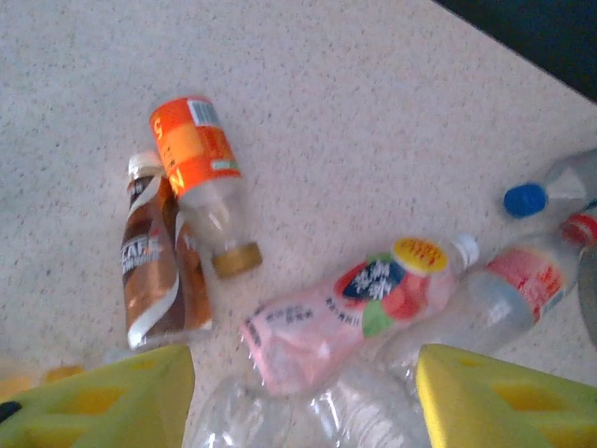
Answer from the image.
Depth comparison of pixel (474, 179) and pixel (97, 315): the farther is pixel (474, 179).
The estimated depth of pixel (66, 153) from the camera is 13 in.
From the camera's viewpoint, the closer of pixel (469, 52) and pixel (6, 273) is pixel (6, 273).
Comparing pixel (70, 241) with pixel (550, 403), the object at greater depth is pixel (70, 241).
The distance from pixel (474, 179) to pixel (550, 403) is 14 in.
